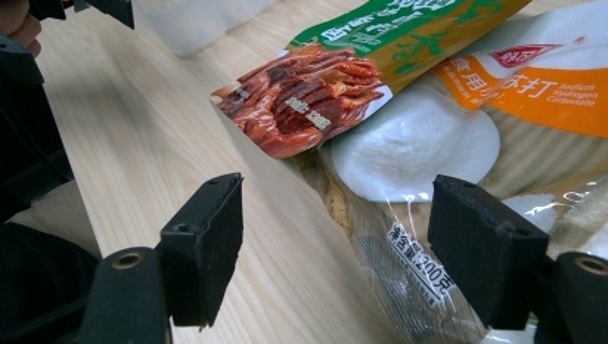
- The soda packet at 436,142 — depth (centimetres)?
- 15.6 cm.
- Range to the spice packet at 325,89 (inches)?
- 8.0 in.
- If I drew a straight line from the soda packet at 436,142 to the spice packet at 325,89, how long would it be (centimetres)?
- 7.9 cm.
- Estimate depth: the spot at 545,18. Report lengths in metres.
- 0.208 m.
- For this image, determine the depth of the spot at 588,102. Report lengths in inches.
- 5.5 in.
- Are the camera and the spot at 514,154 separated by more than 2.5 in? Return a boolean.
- True
